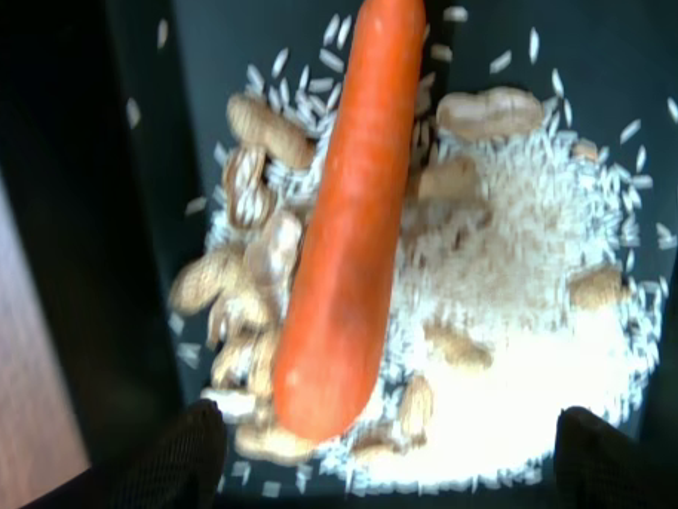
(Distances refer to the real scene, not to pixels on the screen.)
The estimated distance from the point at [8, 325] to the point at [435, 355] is 14.2 centimetres.
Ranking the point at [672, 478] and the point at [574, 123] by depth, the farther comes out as the point at [574, 123].
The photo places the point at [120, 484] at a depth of 6.4 centimetres.
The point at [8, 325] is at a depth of 17.1 centimetres.
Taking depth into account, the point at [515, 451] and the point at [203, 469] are 12.7 centimetres apart.
